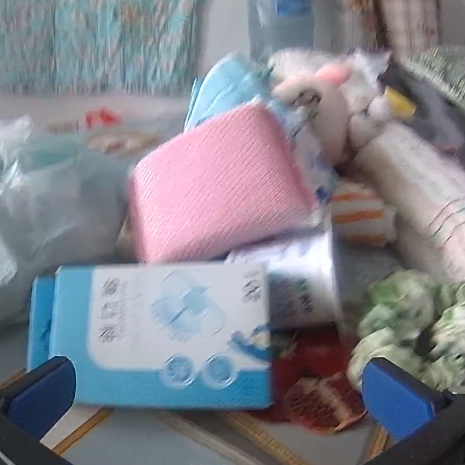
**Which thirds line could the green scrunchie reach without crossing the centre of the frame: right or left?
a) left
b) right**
b)

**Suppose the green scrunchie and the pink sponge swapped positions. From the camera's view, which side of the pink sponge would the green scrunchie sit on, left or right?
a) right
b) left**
b)

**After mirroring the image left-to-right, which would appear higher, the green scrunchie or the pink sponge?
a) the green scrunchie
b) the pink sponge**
b)

